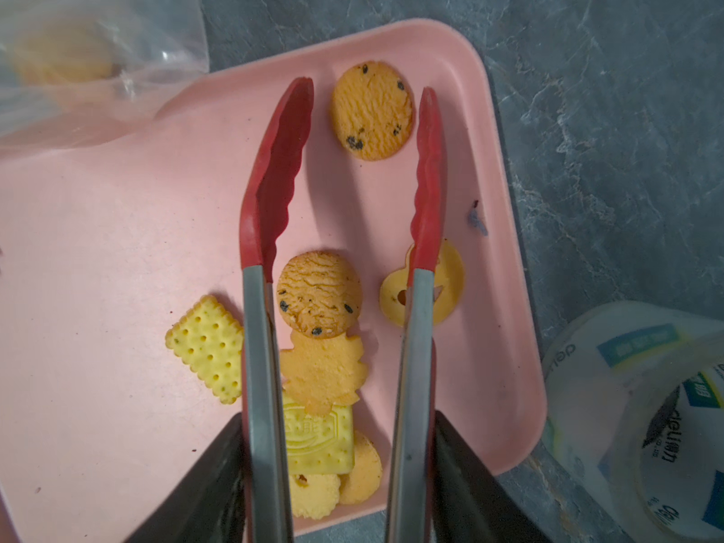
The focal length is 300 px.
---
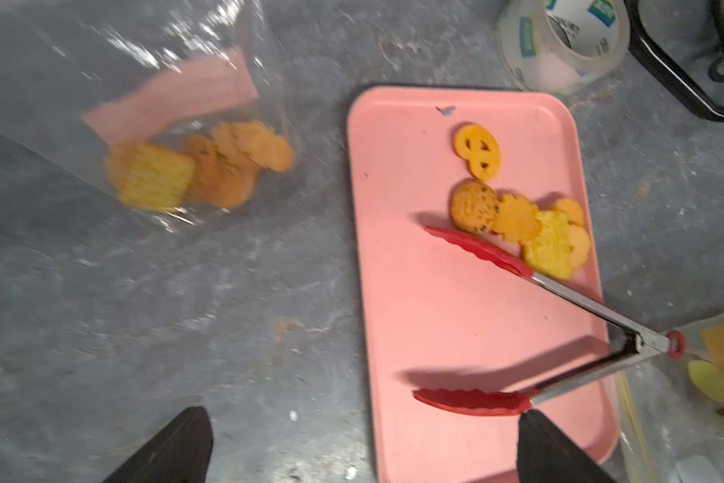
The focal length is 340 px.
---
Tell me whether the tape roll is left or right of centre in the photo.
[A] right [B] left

A

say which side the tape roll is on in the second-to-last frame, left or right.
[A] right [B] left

A

